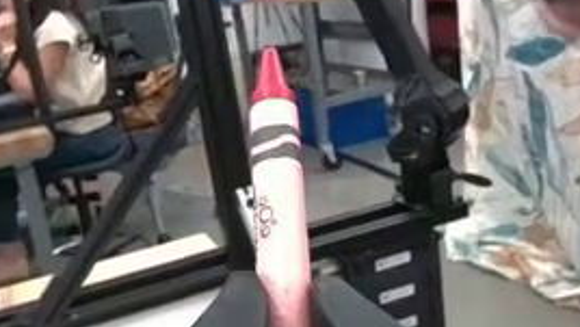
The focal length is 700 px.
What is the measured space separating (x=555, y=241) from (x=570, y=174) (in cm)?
26.6

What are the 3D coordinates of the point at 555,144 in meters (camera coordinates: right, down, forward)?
(0.842, -0.059, 2.337)

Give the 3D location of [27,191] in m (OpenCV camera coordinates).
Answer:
(-0.739, 0.079, 1.903)

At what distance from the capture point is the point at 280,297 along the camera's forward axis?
0.099 meters

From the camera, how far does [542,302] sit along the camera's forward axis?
239.2 centimetres

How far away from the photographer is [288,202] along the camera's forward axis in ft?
0.348

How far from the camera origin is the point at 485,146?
2600 mm

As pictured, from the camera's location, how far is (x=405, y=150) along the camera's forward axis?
2.833 ft

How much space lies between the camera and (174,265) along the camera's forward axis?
2.745 ft

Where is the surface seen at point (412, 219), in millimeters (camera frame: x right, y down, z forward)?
(146, 69, 867)

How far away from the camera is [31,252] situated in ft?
6.380

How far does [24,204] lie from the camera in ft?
6.252

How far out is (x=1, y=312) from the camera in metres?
0.727
